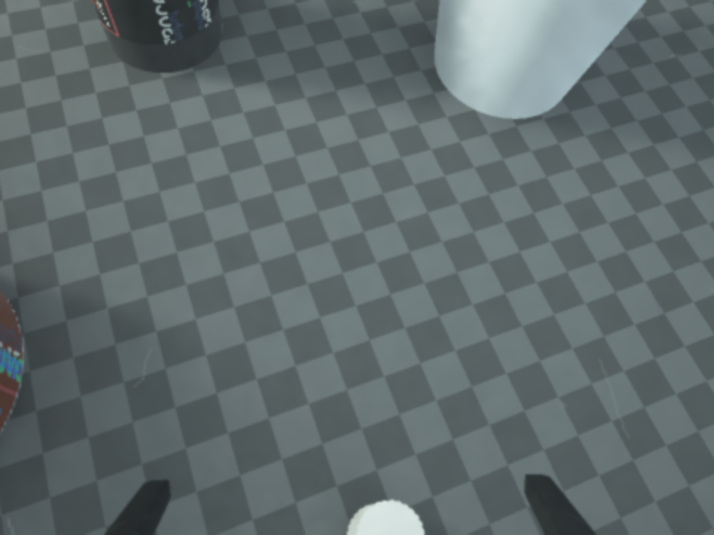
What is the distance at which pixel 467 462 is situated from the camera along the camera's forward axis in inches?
6.91

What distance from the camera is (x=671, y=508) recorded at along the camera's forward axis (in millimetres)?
175

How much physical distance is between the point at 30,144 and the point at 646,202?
237 mm

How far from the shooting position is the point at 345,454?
6.83 inches

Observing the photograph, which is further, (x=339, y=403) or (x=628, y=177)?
(x=628, y=177)

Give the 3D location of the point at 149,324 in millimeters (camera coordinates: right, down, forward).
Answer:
(-68, 19, 185)

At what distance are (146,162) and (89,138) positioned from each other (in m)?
0.024

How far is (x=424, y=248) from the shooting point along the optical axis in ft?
0.674

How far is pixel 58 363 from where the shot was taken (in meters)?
0.177

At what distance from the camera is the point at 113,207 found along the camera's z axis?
20.1 centimetres

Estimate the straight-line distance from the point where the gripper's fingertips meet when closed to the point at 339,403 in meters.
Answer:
0.056

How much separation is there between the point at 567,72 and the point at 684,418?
12.8cm

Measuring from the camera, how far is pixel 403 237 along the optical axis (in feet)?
0.678

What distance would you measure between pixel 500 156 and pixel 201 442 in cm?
15.3

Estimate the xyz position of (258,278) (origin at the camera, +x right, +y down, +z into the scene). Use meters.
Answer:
(-0.034, 0.004, 0.195)

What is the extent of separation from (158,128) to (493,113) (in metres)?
0.134

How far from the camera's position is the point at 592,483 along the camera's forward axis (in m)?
0.176

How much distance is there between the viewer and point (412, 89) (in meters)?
0.236

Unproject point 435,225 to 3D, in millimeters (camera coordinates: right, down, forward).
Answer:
(29, -16, 210)

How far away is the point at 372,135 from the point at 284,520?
143 millimetres

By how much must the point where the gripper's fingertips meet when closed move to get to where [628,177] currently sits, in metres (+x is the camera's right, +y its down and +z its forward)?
(0.111, -0.084, 0.103)
